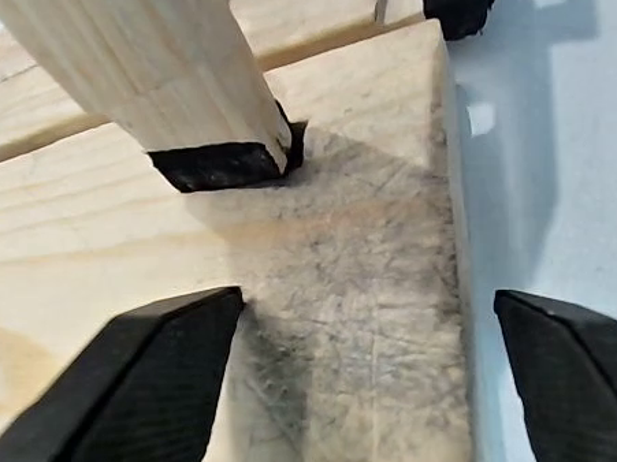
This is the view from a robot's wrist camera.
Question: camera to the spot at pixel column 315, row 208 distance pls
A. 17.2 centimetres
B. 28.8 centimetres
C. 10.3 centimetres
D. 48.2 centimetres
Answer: C.

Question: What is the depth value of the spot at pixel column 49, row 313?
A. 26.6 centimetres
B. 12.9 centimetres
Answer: B.

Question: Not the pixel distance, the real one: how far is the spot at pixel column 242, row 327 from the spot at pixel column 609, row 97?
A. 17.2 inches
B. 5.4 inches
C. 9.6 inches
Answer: B.

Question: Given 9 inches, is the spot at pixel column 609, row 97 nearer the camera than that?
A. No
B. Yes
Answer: B.

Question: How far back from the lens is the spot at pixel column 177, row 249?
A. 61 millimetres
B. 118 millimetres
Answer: B.

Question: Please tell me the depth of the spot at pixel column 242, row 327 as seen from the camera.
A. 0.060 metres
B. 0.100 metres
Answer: B.

